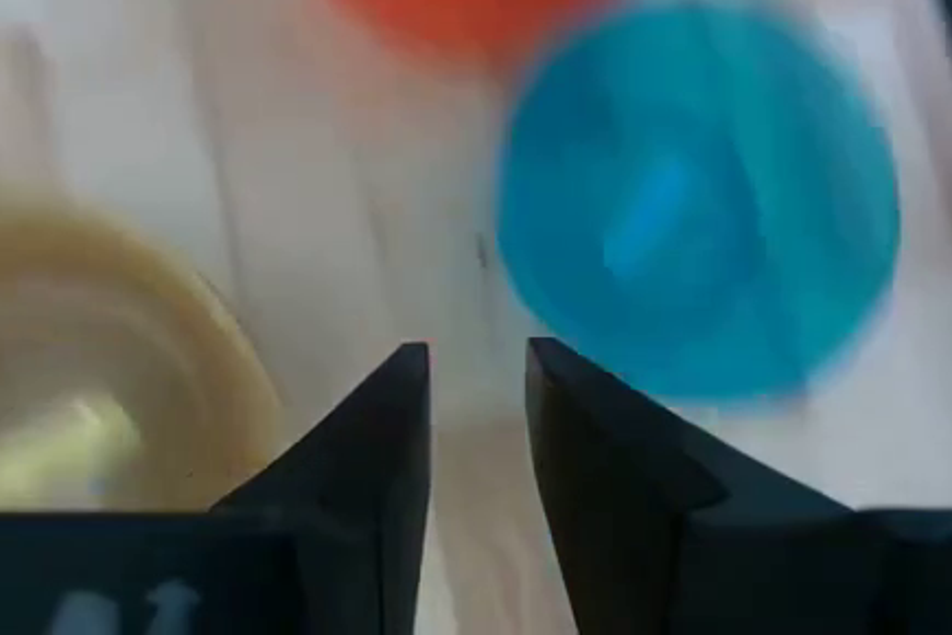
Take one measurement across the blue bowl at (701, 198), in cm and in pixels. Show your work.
Physical span ≈ 14.2 cm
Opposite edges: (549, 59), (843, 341)
Apparent span = sqrt((843 - 549)^2 + (341 - 59)^2) = 407 px
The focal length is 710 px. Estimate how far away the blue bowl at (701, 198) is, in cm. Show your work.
Depth = focal length * physical span / apparent span = 710 * 14.2 / 407 = 24.8 cm
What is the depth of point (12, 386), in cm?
20.0
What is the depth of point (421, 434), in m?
0.08
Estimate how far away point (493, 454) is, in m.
0.22
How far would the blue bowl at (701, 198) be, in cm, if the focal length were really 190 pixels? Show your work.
Depth = focal length * physical span / apparent span = 190 * 14.2 / 407 = 6.6 cm
